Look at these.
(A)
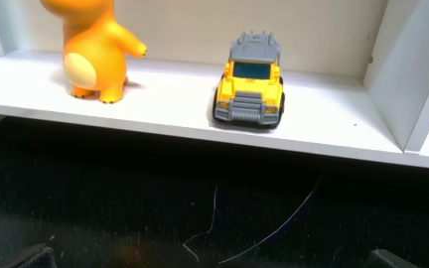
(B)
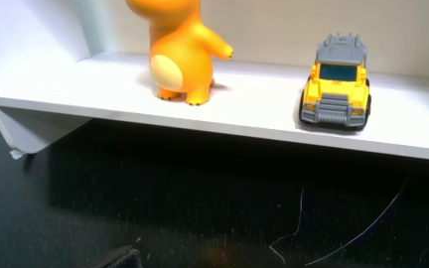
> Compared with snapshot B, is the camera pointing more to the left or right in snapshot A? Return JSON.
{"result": "right"}
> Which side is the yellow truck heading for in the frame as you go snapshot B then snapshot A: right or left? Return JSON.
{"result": "left"}
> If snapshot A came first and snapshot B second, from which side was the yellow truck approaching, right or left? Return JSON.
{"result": "left"}
